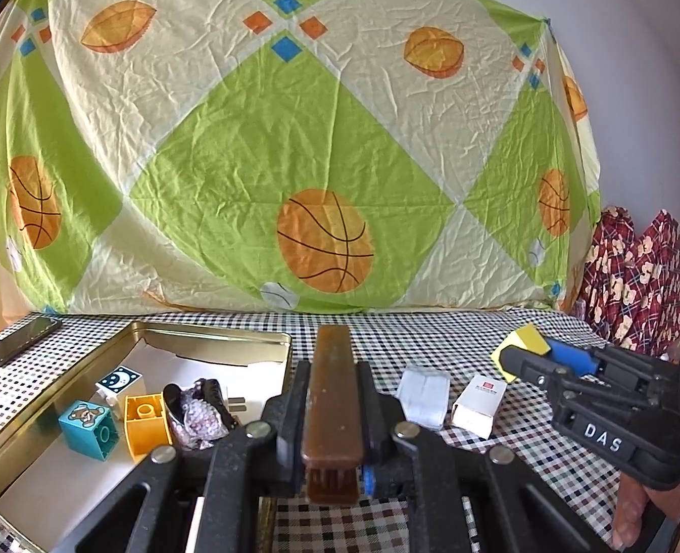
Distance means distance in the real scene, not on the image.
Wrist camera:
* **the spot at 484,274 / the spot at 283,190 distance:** 40.5 cm
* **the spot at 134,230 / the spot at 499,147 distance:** 66.5 cm
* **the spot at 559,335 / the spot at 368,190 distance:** 45.7 cm
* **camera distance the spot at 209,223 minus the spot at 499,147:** -10.0 cm
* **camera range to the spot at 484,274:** 56.1 cm
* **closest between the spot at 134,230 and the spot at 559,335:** the spot at 134,230
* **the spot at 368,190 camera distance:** 46.2 cm
